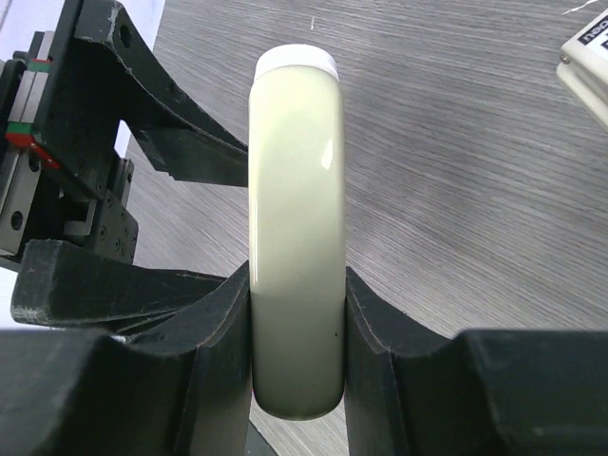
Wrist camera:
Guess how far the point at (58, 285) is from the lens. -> 10.2cm
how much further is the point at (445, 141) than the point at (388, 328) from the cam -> 14.8cm
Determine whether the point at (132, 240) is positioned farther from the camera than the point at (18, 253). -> yes
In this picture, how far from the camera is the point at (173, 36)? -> 42.3cm
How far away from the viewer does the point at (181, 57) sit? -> 41.1cm
